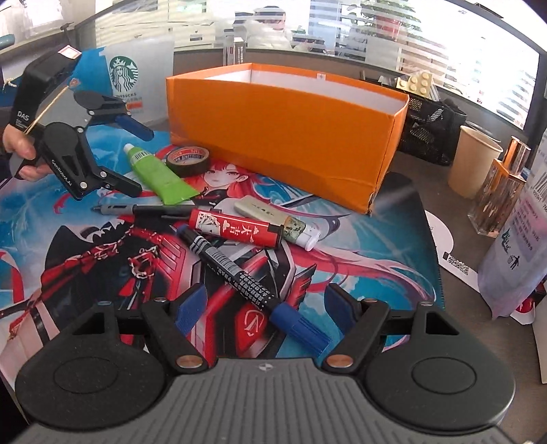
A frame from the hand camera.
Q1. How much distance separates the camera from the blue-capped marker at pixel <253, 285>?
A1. roughly 16.7 cm

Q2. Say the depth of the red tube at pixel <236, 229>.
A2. roughly 20.2 cm

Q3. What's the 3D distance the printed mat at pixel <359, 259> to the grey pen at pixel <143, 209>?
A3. roughly 19.7 cm

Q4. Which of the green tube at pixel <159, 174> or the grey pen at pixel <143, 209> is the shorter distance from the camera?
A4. the grey pen

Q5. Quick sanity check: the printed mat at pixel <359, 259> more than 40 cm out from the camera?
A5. no

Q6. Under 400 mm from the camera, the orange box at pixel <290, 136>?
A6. yes

